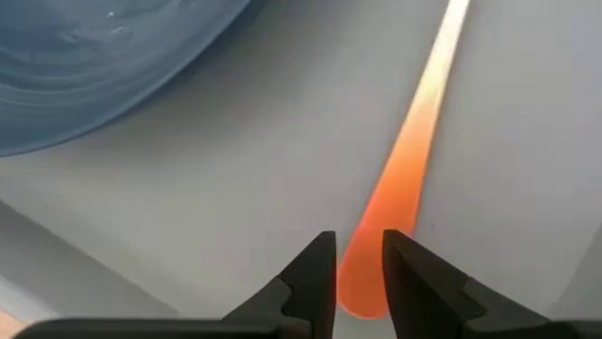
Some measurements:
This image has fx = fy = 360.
Question: how far is it the point at (493, 88) to the point at (316, 276)
A) 18.4cm
B) 7.8cm
C) 5.1cm
D) 12.0cm
Answer: B

Question: How far from the camera would you say the point at (316, 276) is?
A) 3.3cm
B) 15.7cm
C) 7.2cm
D) 1.5cm
Answer: C

Question: is the point at (12, 27) closer than 7.7cm to the camera
A) Yes
B) No
Answer: B

Question: What's the camera's distance to the point at (112, 199)?
A) 6.4cm
B) 14.1cm
C) 2.9cm
Answer: B

Question: Has the point at (493, 88) got more than 7cm of space between it and the camera?
A) Yes
B) No
Answer: A

Question: What distance separates the point at (28, 312) from the camera?
A) 12.0cm
B) 19.2cm
C) 30.8cm
D) 7.5cm
Answer: A

